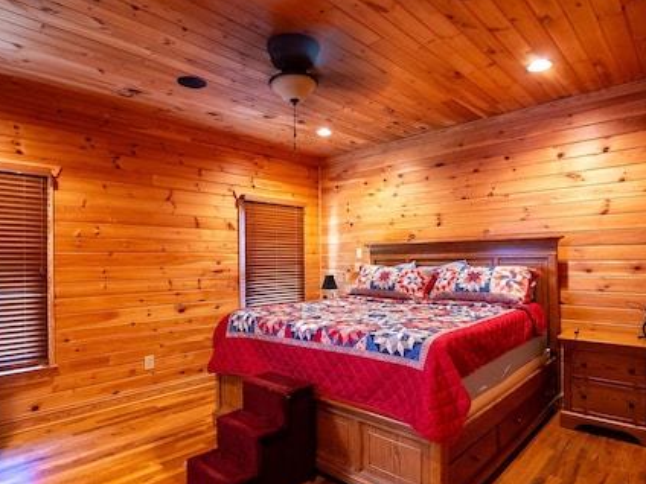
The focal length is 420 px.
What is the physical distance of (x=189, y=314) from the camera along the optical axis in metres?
4.08

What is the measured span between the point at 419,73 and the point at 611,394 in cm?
260

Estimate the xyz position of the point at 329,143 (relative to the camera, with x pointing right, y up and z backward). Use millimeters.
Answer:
(82, 1112, -4817)

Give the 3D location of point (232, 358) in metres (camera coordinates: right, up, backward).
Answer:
(-0.65, -0.84, -2.96)

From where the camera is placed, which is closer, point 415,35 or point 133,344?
point 415,35

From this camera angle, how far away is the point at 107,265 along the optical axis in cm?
356

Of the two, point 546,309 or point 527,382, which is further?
point 546,309

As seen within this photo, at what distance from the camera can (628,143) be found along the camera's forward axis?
10.4 feet

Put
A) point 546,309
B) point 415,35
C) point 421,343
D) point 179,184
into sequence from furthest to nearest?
point 179,184
point 546,309
point 415,35
point 421,343

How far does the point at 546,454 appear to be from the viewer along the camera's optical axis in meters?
2.57

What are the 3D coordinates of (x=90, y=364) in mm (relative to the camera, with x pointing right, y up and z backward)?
(-1921, -1023, -3426)

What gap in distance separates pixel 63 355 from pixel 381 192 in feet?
11.3

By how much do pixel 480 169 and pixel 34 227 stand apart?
12.6 feet

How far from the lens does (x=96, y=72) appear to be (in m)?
3.02

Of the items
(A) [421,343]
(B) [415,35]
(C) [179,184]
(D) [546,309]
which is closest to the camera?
(A) [421,343]

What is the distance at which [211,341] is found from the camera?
4.21 metres

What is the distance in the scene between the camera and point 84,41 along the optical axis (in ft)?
8.51

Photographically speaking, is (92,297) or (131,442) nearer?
(131,442)

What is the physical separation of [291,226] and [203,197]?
4.01ft

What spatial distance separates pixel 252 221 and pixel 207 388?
71.6 inches

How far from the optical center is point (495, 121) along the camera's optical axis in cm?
391

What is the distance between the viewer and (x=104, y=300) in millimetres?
3524

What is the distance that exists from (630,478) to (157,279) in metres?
3.78
